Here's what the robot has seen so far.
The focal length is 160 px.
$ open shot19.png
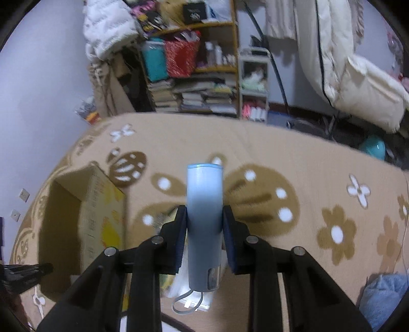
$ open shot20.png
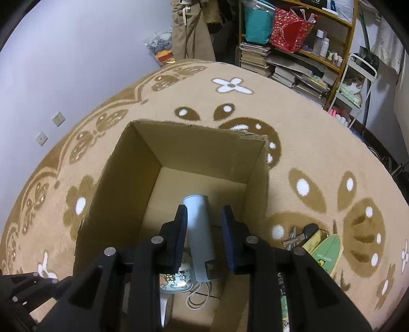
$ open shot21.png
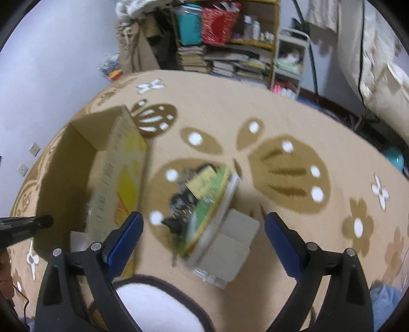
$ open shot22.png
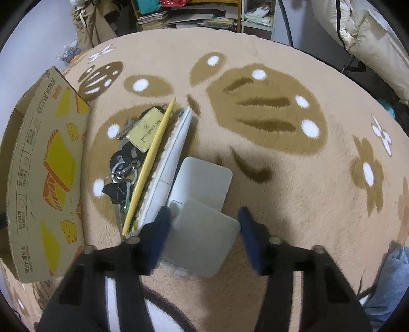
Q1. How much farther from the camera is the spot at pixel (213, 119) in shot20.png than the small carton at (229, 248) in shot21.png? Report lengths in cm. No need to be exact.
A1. 11 cm

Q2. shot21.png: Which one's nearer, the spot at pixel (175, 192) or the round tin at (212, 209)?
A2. the round tin at (212, 209)

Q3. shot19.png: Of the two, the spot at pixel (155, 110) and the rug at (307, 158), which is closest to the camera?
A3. the rug at (307, 158)

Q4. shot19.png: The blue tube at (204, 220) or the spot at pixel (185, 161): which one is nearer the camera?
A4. the blue tube at (204, 220)

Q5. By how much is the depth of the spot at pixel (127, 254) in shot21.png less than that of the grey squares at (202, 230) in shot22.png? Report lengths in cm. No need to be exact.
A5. 3 cm

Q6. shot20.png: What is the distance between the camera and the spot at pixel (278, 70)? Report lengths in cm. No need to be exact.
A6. 78 cm

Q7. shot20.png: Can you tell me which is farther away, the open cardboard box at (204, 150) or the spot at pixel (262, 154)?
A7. the open cardboard box at (204, 150)

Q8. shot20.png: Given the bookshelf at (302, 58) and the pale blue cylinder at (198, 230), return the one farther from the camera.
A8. the bookshelf

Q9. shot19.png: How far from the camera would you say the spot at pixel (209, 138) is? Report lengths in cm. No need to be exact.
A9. 40 cm

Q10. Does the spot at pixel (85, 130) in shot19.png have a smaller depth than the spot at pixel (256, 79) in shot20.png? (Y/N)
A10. N

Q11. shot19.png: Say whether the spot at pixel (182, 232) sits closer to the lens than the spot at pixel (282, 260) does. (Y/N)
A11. N

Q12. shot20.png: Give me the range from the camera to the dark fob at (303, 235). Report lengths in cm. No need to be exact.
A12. 18 cm

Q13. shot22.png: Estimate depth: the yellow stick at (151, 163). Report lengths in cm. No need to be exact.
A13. 12 cm

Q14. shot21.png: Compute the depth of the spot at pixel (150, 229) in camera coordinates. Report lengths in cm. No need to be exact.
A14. 22 cm

